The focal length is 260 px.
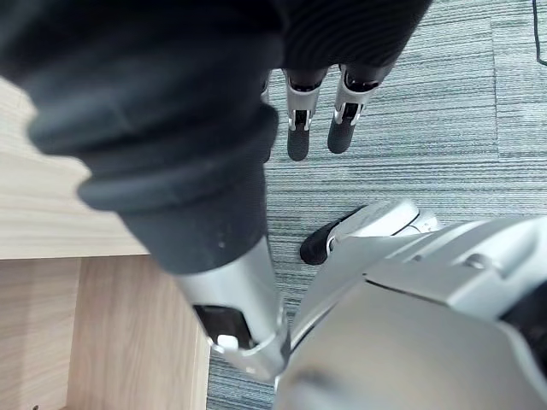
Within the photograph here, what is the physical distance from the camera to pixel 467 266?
0.341 ft

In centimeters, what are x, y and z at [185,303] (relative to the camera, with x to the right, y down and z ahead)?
(-18.1, 20.4, 59.4)

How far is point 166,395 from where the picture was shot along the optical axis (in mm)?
575

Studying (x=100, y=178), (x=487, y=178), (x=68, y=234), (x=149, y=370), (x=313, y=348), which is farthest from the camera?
(x=149, y=370)

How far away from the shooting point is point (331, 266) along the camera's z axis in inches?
8.09

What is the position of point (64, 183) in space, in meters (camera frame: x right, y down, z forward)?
(-0.219, -0.034, 0.285)

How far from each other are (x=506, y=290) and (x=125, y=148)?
0.123m

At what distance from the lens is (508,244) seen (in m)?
0.103

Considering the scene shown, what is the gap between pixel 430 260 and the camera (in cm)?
12.1

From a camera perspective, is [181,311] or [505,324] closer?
[505,324]

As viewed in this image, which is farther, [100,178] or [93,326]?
[93,326]

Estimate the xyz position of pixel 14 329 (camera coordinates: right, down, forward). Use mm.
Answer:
(-525, 242, 539)

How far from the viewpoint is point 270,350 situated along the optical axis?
79 millimetres

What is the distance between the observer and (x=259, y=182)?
0.061m

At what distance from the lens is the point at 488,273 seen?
3.74 inches

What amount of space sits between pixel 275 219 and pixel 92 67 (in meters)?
0.590

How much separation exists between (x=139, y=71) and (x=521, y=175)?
0.682 metres

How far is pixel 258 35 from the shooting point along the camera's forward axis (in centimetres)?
4.8

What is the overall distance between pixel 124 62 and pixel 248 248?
0.042 metres

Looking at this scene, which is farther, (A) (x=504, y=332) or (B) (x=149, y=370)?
(B) (x=149, y=370)

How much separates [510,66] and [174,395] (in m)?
0.986

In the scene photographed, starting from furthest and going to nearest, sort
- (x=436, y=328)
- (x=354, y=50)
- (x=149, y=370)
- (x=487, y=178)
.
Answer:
(x=149, y=370), (x=487, y=178), (x=436, y=328), (x=354, y=50)

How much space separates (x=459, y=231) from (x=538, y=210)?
0.537m
